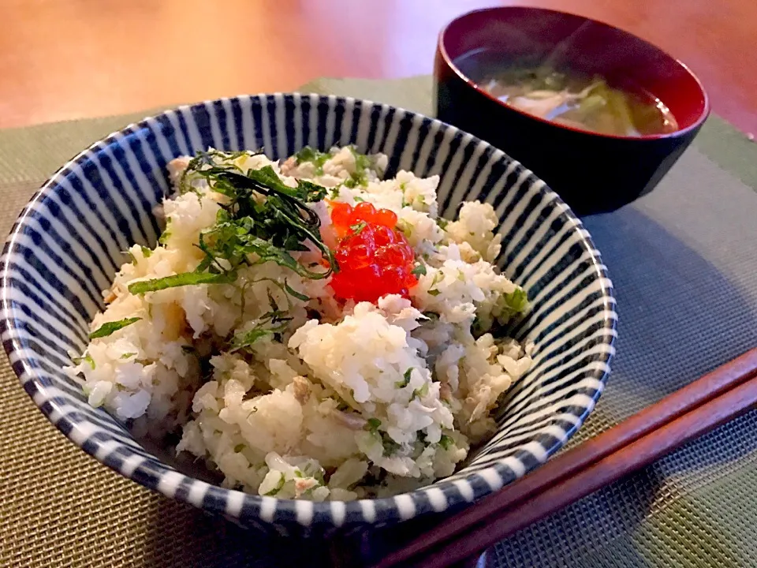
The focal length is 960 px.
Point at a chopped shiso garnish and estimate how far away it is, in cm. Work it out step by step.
Pixel: (250, 224)
Endpoints: (128, 287), (324, 196)
Size in pixels = √((324 − 128)² + (287 − 196)²) = 216 px
Actual size ≈ 5.2 cm
Distance = focal length × actual size / size in pixels = 960 × 5.2 / 216 = 23.1 cm
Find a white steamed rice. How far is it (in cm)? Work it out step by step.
Pixel: (326, 353)
Endpoints: (70, 368), (527, 346)
Size in pixels = √((527 − 70)² + (368 − 346)²) = 458 px
Actual size ≈ 10.5 cm
Distance = focal length × actual size / size in pixels = 960 × 10.5 / 458 = 22.0 cm
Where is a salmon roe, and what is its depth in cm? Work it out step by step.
Pixel: (370, 253)
Endpoints: (347, 203), (385, 295)
Size in pixels = √((385 − 347)² + (295 − 203)²) = 100 px
Actual size ≈ 2.4 cm
Distance = focal length × actual size / size in pixels = 960 × 2.4 / 100 = 23.0 cm
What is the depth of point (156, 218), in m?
0.26
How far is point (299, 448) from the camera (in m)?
0.21
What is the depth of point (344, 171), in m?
0.27
